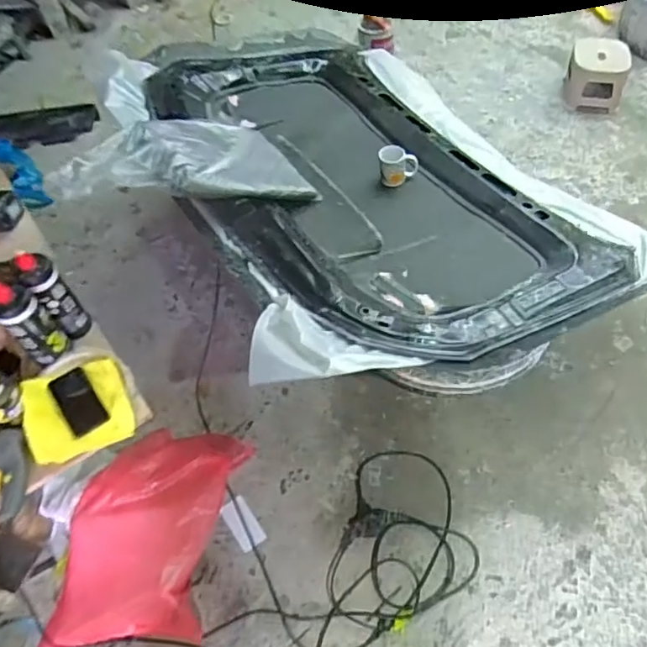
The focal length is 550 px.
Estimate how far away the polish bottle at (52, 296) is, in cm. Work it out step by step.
Edges: (17, 253), (88, 332)
Actual size ≈ 24.4 cm
Size in pixels = √((88 - 17)² + (332 - 253)²) = 106 px
Depth = focal length × actual size / size in pixels = 550 × 24.4 / 106 = 126.6 cm
